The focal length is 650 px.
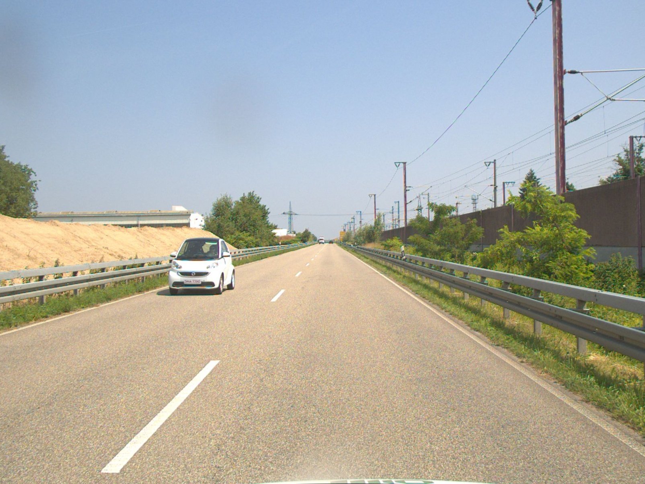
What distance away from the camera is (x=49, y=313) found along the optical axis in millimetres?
13194

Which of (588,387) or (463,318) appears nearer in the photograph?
(588,387)

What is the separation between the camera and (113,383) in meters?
7.05

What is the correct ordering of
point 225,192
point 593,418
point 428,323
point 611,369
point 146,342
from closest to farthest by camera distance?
point 593,418 < point 611,369 < point 146,342 < point 428,323 < point 225,192

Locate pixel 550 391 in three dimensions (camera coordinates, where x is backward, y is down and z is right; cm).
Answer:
(-672, 149, 238)

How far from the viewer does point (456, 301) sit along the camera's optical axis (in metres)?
15.4

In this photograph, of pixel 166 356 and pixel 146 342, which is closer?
pixel 166 356

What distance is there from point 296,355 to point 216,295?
10.1 meters

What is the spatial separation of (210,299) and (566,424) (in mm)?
12356

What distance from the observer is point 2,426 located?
5475 mm

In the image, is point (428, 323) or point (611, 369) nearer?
point (611, 369)

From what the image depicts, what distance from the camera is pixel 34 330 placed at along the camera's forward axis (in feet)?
37.0

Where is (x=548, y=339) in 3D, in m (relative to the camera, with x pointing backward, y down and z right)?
(-9.87, 1.42, 3.46)

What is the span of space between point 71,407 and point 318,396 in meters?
2.28

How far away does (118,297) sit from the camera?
17.3 meters

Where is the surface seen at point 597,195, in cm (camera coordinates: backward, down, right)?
(-2470, -172, 1059)

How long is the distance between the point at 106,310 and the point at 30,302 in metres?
2.33

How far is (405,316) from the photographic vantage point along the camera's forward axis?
43.9 ft

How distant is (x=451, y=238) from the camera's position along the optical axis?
32815 mm

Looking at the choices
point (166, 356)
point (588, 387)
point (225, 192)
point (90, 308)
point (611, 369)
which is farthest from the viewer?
point (225, 192)

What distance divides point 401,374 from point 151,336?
460 cm

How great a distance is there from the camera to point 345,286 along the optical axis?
21831mm

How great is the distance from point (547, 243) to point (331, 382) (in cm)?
1280
